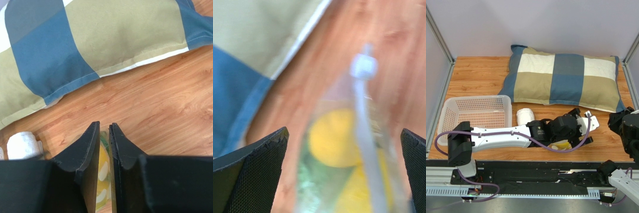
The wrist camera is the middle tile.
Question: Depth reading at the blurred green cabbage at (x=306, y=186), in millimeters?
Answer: 342 mm.

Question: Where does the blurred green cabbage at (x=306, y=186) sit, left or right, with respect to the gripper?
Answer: Left.

